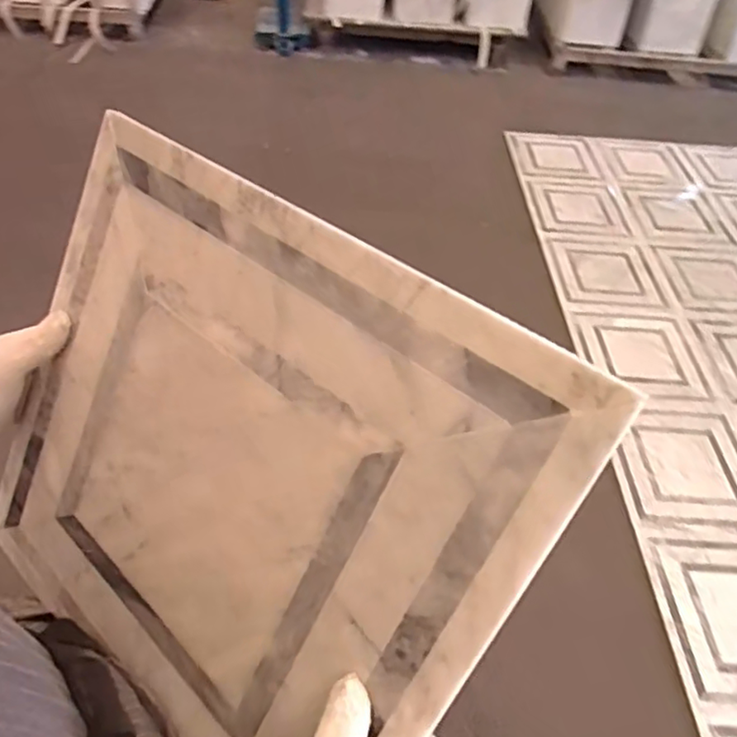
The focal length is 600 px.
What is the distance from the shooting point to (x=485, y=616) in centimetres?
29.7

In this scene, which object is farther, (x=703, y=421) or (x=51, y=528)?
(x=703, y=421)

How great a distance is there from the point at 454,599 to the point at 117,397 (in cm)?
28.4

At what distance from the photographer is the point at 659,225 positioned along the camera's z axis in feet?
8.109

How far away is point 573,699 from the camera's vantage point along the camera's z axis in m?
1.133

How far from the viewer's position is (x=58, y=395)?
0.469m

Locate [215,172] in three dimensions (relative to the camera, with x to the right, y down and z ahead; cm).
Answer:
(-9.8, -12.5, 37.0)

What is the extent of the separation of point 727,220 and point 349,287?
2.677m

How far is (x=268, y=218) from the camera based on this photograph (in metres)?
0.348

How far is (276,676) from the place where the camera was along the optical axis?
14.47 inches

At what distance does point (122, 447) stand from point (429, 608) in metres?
0.256

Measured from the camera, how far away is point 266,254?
1.152 feet

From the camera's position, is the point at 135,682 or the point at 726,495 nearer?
the point at 135,682

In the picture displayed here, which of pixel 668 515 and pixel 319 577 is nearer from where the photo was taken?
pixel 319 577

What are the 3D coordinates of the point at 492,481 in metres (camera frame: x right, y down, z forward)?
(0.057, 0.053, 0.292)

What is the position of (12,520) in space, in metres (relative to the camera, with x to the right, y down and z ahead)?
(-0.322, 0.137, 0.523)

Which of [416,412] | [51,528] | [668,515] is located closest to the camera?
[416,412]

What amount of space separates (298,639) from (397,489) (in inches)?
4.66

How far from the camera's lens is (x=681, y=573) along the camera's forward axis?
1.483 m

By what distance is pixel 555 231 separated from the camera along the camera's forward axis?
7.934 feet

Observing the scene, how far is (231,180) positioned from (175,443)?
0.184 metres

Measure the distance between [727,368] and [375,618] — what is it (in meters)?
1.982

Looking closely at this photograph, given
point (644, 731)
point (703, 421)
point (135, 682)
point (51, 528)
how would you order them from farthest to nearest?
point (703, 421) → point (644, 731) → point (51, 528) → point (135, 682)
